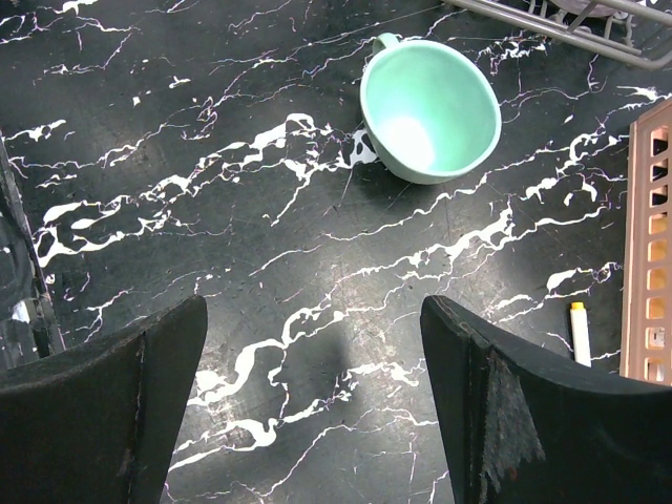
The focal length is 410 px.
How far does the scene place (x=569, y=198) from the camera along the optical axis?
318 mm

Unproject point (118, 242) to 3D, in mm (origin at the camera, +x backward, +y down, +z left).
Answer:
(-286, -10, 152)

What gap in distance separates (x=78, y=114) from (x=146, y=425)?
11.38 inches

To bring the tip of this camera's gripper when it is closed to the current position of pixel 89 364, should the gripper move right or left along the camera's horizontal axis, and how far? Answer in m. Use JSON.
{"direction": "left", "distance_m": 0.040}

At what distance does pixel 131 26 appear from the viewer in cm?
31.9

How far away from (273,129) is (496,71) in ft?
0.618

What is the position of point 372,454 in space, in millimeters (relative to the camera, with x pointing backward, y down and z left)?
(-271, 130, -23)

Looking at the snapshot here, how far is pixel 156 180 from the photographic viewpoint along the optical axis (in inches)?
11.67

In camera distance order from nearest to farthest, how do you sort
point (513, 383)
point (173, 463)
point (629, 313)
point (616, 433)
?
1. point (616, 433)
2. point (513, 383)
3. point (173, 463)
4. point (629, 313)

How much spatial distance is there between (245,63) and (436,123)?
0.508ft

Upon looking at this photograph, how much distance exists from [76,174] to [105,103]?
5.9 centimetres

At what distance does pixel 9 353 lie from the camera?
0.268 meters

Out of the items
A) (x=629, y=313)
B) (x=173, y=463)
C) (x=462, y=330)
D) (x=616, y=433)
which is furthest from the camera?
(x=629, y=313)

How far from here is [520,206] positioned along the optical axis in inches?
12.35

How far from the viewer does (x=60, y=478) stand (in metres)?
0.068

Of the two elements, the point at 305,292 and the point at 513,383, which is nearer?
the point at 513,383

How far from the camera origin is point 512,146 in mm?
323

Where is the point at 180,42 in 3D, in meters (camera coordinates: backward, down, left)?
(-0.320, -0.167, 0.122)

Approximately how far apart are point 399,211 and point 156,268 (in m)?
0.177

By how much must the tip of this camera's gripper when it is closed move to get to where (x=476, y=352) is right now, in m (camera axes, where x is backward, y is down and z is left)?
(0.051, 0.006, -0.041)

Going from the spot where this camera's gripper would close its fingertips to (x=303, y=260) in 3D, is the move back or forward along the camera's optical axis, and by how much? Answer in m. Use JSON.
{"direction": "forward", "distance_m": 0.143}

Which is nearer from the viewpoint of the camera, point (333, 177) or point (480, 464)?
point (480, 464)

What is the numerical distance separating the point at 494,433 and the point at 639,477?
3.7cm

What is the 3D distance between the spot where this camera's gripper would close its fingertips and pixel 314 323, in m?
0.139

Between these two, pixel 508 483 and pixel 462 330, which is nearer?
pixel 508 483

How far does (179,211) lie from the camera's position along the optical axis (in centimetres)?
29.3

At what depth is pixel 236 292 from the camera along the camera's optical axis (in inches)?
11.22
